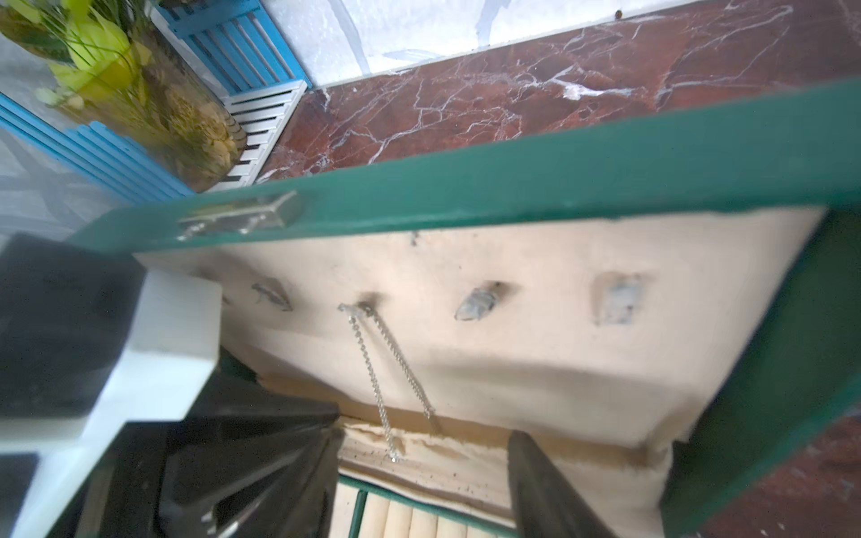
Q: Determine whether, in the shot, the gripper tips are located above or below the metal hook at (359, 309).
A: Below.
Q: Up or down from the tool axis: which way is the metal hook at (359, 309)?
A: Up.
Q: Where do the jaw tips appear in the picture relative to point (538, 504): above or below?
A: Above.
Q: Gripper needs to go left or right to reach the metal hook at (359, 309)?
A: Left.
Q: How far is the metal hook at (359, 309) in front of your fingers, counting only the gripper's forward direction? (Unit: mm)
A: About 30 millimeters.
